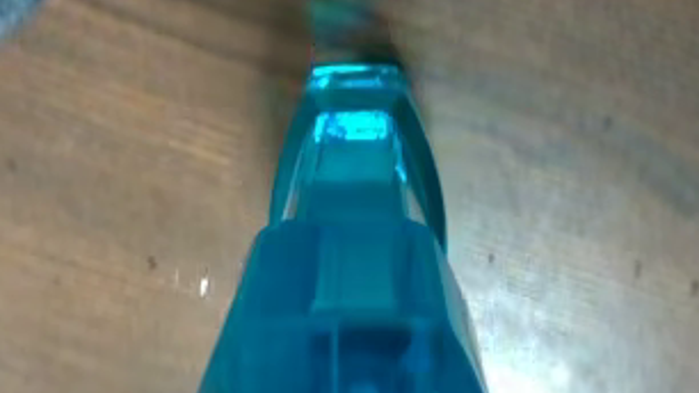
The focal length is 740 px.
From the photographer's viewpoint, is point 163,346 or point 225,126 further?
point 163,346

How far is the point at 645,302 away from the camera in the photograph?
0.214 m

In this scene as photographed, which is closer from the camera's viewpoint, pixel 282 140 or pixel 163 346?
pixel 282 140

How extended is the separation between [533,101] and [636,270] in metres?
0.059

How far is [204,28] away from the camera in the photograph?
18.4 cm

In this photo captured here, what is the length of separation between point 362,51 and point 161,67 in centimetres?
5.1

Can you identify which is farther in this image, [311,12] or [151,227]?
[151,227]

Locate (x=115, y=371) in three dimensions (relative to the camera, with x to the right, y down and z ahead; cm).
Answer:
(-7.2, 5.4, 22.2)

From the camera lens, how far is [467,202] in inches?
7.95

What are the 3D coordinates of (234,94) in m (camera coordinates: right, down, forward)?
(-0.030, -0.026, 0.190)

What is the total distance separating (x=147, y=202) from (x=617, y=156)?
0.413 feet

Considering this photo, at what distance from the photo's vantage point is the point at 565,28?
0.185m

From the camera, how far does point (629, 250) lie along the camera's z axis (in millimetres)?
208

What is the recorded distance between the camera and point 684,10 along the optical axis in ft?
0.602

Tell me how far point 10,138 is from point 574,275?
6.26 inches

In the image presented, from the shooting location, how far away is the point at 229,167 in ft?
0.648

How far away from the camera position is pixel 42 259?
20.7 cm
